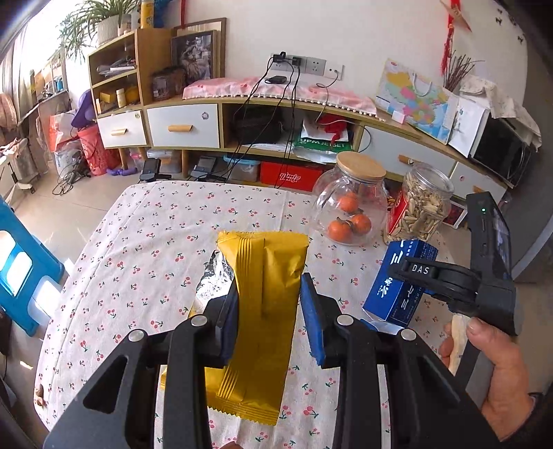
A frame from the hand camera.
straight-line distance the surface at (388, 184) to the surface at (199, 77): 1076 millimeters
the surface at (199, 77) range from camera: 845 millimeters
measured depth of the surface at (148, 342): 64 millimeters
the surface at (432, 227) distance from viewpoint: 291 millimeters
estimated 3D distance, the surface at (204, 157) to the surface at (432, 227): 918 millimeters
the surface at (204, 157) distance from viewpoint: 914 millimeters
